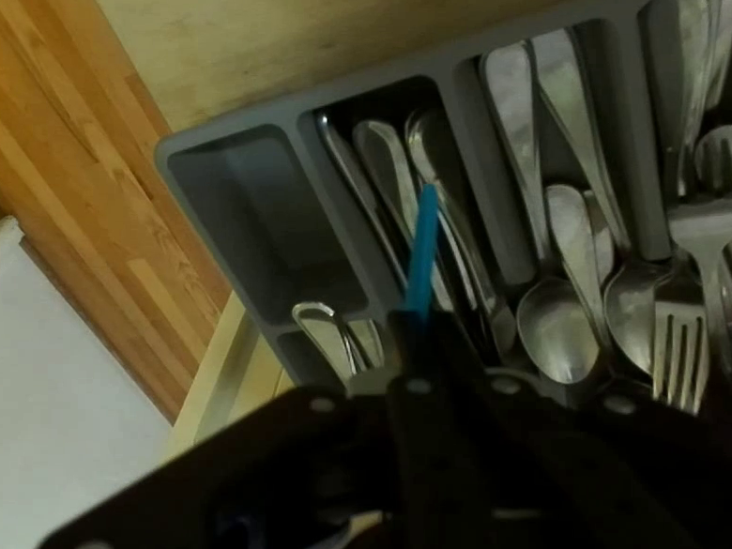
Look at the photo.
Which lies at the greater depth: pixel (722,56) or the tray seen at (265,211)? the tray seen at (265,211)
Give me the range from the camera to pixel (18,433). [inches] 61 inches
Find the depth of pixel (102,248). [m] 1.63 meters
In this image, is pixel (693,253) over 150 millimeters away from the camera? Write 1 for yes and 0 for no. 1
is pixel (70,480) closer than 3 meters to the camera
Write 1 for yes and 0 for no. 1
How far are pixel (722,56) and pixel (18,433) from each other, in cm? 166 centimeters
